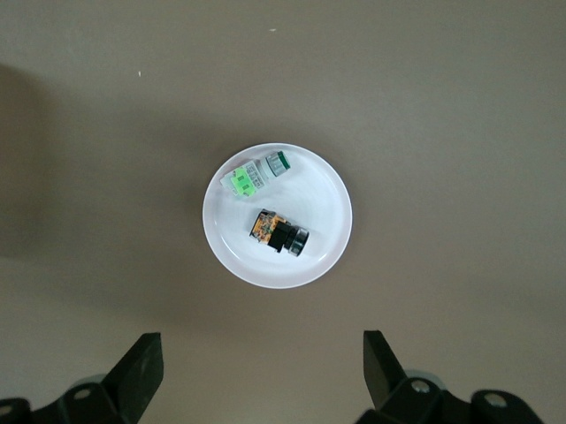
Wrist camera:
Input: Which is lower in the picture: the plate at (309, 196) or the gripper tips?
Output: The gripper tips
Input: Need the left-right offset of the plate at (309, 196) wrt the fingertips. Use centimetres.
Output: 4.4 cm to the right
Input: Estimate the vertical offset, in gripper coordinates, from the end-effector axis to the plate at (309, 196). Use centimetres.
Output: 5.0 cm up
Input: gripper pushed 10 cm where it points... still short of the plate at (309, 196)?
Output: Yes
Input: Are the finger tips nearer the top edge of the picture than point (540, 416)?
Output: Yes
